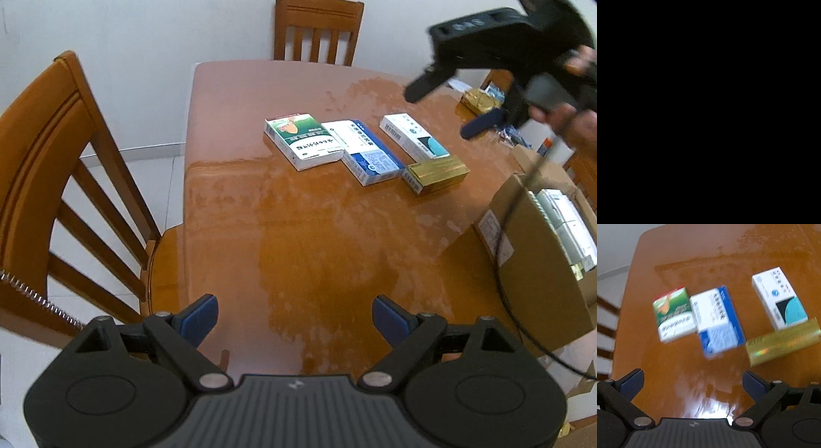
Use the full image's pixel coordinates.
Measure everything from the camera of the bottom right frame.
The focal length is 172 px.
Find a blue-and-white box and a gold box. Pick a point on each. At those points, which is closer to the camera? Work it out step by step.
Blue-and-white box: pixel (716, 320), depth ≈ 27.2 cm
Gold box: pixel (784, 341), depth ≈ 22.9 cm
Comparison: 22.9 < 27.2
Answer: gold box
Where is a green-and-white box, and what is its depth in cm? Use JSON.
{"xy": [674, 314], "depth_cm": 29.4}
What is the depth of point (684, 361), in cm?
28.4
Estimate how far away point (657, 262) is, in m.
0.375
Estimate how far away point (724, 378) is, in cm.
25.9
